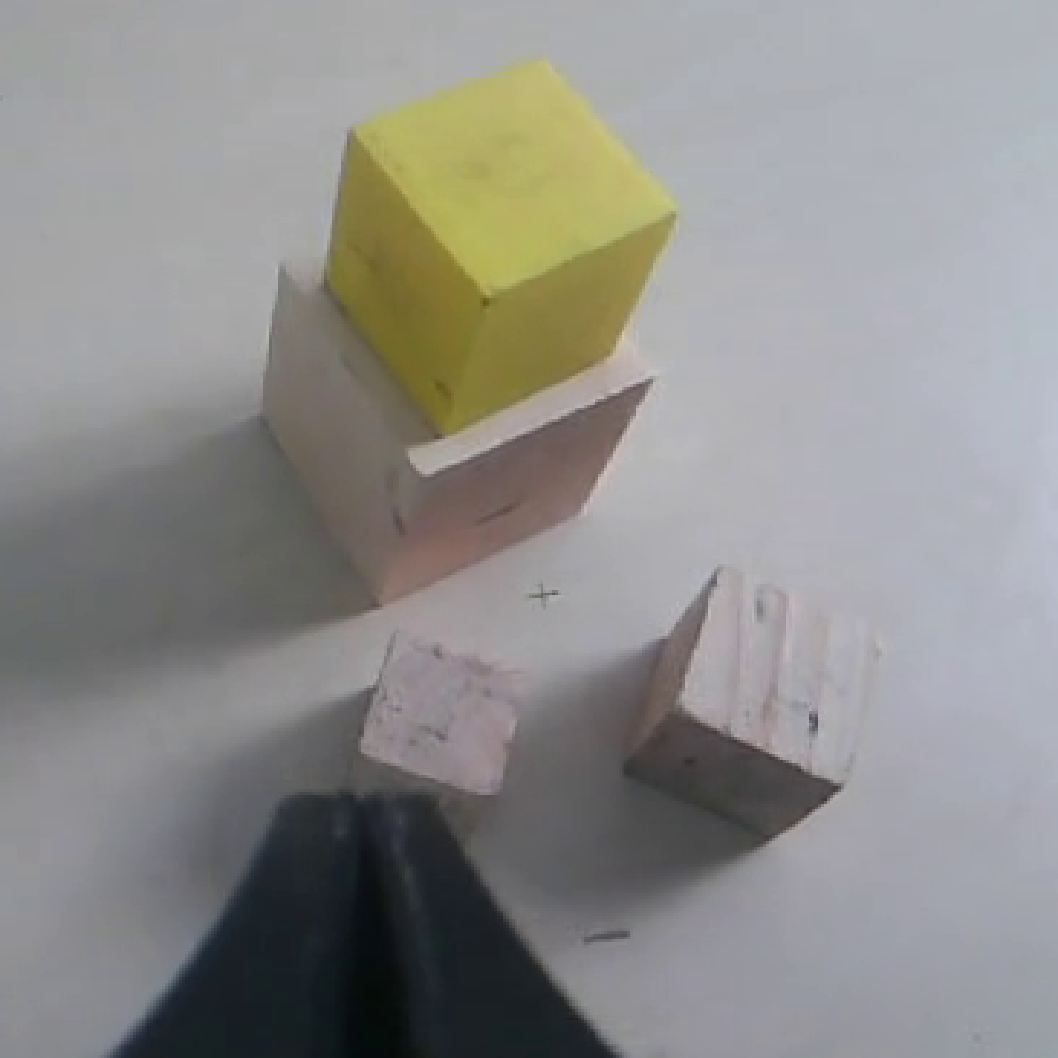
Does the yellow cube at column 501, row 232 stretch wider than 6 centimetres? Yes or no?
Yes.

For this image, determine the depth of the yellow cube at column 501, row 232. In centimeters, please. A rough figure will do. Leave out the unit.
34

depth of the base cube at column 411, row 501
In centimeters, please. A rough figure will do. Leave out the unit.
38

